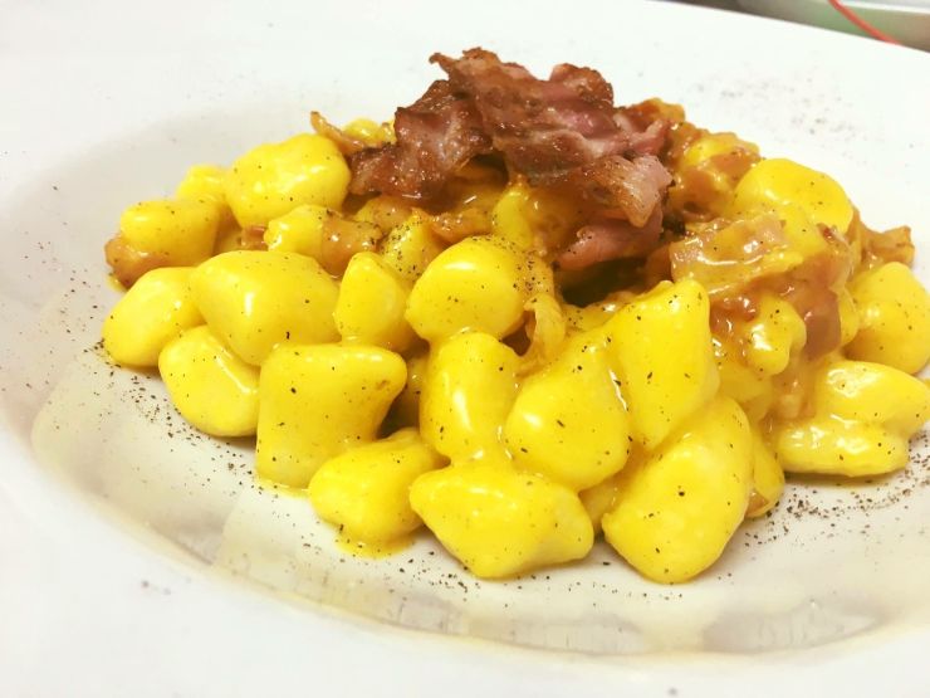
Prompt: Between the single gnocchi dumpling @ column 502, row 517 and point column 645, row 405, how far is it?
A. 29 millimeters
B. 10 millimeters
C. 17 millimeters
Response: A.

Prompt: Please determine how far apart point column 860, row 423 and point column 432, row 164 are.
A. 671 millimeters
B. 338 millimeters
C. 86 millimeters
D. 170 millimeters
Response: C.

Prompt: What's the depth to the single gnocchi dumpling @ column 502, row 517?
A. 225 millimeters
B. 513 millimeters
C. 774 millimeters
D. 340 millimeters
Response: A.

